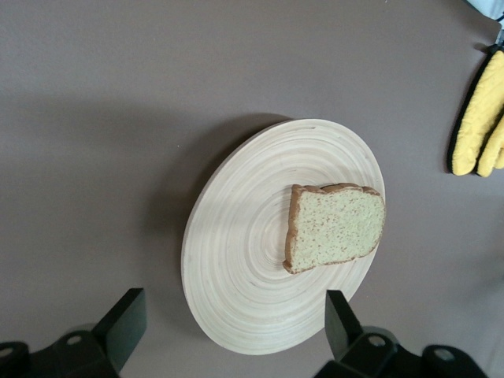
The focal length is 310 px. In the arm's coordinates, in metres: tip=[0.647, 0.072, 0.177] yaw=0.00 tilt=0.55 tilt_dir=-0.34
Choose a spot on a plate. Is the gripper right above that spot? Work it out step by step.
Plate: pixel (256, 309)
Where the gripper would land: (156, 215)
Error right in the picture ~ 0.107 m
Error up in the picture ~ -0.143 m
Picture right, in the arm's axes = (cos(yaw), sin(yaw)) = (cos(0.00), sin(0.00)) = (1.000, 0.000)
Picture up, in the arm's axes = (-sin(yaw), cos(yaw)) = (0.000, 1.000)
Move = error right * picture right + error up * picture up = 0.107 * (1.000, 0.000) + (-0.143) * (0.000, 1.000) = (0.107, -0.143) m
New position = tip + move = (0.647, 0.072) + (0.107, -0.143) = (0.754, -0.071) m
Length of the move = sqrt(0.107**2 + (-0.143)**2) = 0.179 m
Lined up (within 0.02 m)? 0.179 >= 0.02, so no
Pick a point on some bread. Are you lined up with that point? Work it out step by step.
Bread: pixel (336, 220)
Where the gripper would land: (156, 215)
Error right in the picture ~ 0.219 m
Error up in the picture ~ -0.040 m
Picture right, in the arm's axes = (cos(yaw), sin(yaw)) = (cos(0.00), sin(0.00)) = (1.000, 0.000)
Picture up, in the arm's axes = (-sin(yaw), cos(yaw)) = (0.000, 1.000)
Move = error right * picture right + error up * picture up = 0.219 * (1.000, 0.000) + (-0.040) * (0.000, 1.000) = (0.219, -0.040) m
New position = tip + move = (0.647, 0.072) + (0.219, -0.040) = (0.866, 0.032) m
Length of the move = sqrt(0.219**2 + (-0.040)**2) = 0.223 m
Lined up (within 0.02 m)? 0.223 >= 0.02, so no
